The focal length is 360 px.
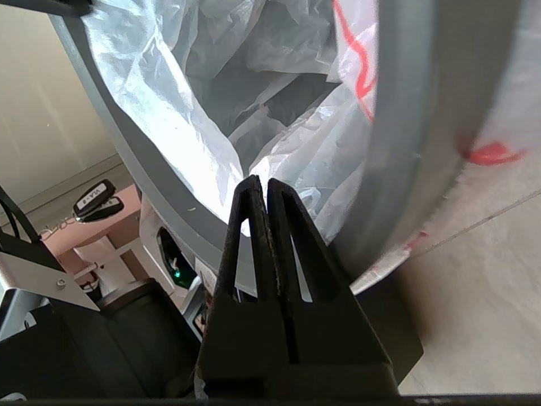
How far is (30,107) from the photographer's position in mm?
946

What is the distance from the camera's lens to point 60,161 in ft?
3.679

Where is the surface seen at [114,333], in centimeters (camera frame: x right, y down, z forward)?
(-17.7, 14.7, 39.4)

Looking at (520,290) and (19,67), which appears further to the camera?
(19,67)

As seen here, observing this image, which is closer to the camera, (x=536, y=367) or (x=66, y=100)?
(x=536, y=367)

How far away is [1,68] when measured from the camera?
2.791 feet

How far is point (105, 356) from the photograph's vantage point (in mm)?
368

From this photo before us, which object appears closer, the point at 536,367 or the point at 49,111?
the point at 536,367

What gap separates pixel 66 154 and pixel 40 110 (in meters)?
0.183

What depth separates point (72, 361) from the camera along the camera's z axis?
0.341 metres

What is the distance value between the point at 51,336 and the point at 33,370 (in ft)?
0.111

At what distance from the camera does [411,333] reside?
57.0 centimetres

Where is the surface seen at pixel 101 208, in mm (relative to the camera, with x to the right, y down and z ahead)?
(-217, 8, 448)

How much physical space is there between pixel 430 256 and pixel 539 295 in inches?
4.58

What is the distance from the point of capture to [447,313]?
51.4cm

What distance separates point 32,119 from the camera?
3.182ft

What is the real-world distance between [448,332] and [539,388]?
108 millimetres

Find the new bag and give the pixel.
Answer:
[180, 113]
